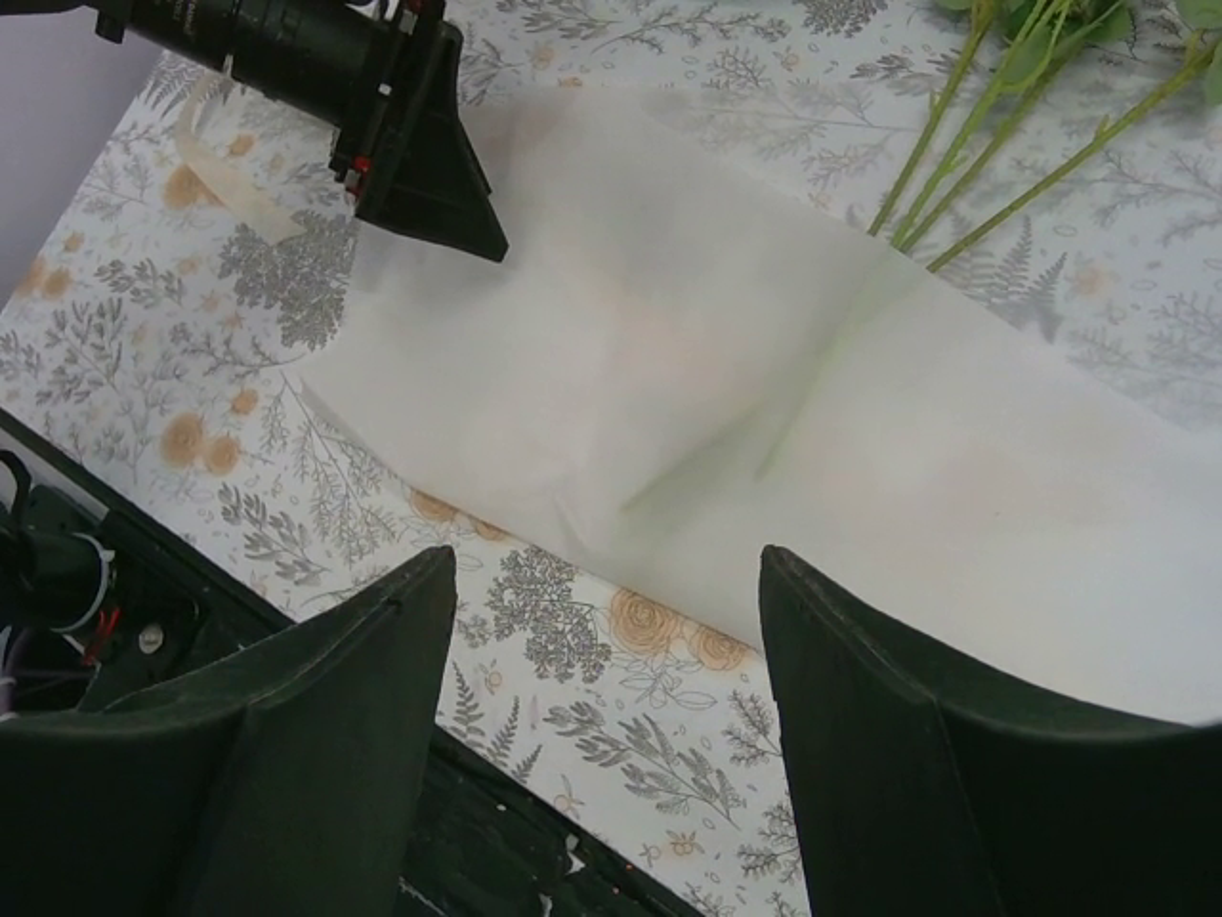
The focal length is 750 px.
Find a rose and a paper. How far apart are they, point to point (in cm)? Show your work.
Rose: pixel (646, 625), depth ≈ 39.0 cm
Paper: pixel (978, 488), depth ≈ 35.8 cm
Offset across the image ≈ 17.3 cm
Depth offset = 39.0 − 35.8 = 3.2 cm
Straight-line distance = √(offset across the image² + depth offset²) = √(17.3² + 3.2²) = 17.6 cm
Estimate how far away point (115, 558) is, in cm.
50.0
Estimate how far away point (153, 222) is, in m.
0.591
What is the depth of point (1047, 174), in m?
0.385
